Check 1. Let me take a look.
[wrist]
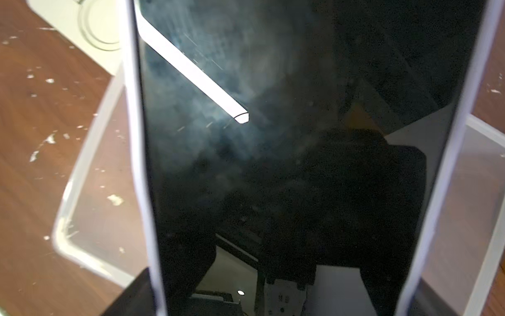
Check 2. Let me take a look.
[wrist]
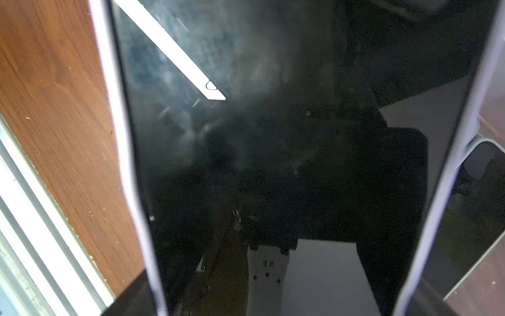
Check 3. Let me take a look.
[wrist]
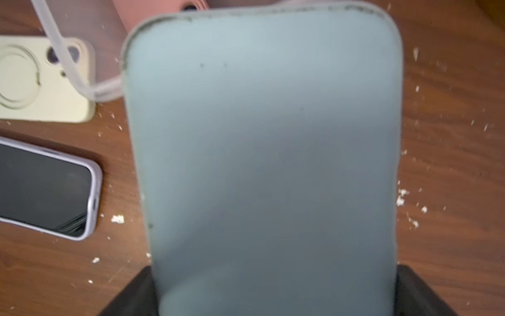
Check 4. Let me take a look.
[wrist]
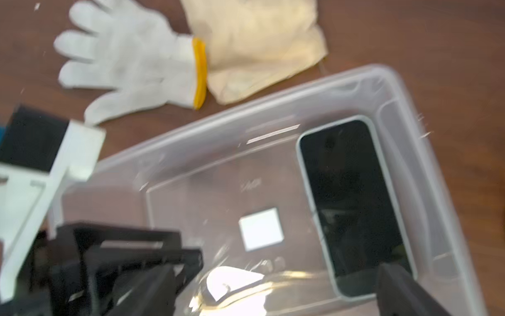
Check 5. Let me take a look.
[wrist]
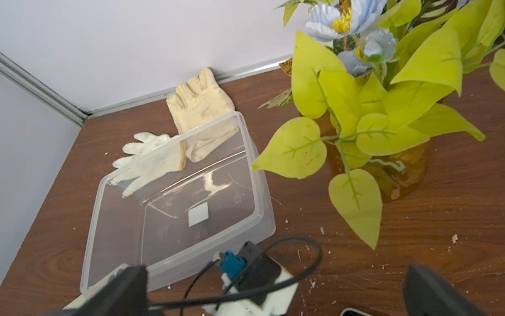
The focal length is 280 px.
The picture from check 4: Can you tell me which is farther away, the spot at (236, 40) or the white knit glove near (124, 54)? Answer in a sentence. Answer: The white knit glove near (124, 54), it's more distant.
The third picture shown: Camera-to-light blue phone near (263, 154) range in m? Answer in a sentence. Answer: That's 0.073 meters.
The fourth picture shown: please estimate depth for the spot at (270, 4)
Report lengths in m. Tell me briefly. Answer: Roughly 0.275 meters from the viewpoint.
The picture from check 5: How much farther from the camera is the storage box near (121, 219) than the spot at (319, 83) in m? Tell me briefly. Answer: Just about 0.326 meters.
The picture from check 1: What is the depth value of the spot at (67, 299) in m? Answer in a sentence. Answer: It's 0.289 meters away.
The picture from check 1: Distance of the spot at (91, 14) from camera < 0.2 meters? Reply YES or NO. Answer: NO
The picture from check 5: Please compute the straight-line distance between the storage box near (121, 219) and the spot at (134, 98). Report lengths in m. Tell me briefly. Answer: roughly 0.369 meters
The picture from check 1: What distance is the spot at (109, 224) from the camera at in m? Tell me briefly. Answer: 0.284 meters, roughly.
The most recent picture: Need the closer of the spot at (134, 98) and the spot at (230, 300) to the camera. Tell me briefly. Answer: Closer: the spot at (230, 300)
